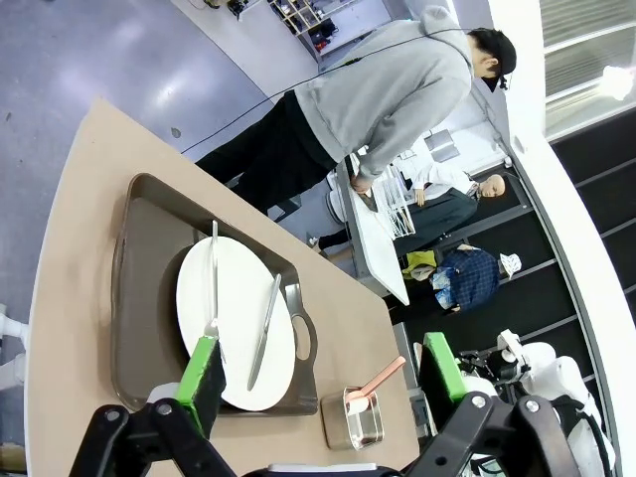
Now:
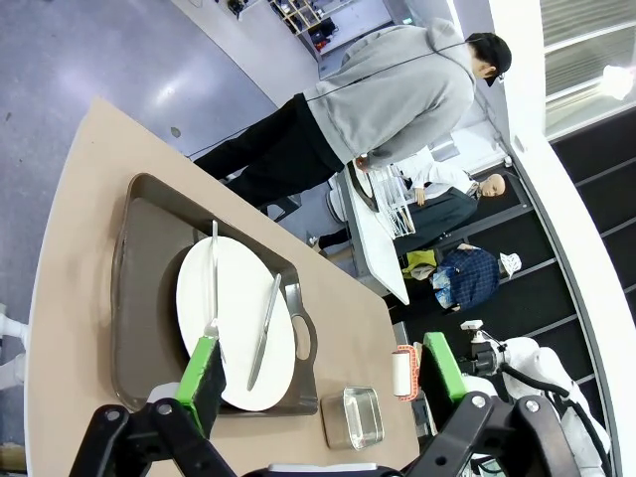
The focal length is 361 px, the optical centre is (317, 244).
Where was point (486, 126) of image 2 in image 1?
[486, 127]
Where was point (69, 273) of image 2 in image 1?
[69, 273]
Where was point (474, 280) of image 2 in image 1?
[474, 281]
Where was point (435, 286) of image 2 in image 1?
[435, 287]
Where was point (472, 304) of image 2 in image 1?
[472, 305]
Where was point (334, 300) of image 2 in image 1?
[334, 301]
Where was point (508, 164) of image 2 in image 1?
[508, 165]
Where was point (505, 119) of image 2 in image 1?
[505, 120]
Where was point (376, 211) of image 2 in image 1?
[375, 211]
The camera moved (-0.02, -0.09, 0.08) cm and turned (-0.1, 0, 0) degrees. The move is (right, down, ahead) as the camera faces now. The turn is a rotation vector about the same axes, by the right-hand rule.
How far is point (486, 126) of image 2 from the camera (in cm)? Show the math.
In image 1: (486, 127)
Lens distortion: too large to triangulate
Depth ≈ 463.8 cm
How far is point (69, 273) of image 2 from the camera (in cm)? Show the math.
In image 1: (69, 273)
Lens distortion: too large to triangulate
Depth ≈ 29.9 cm
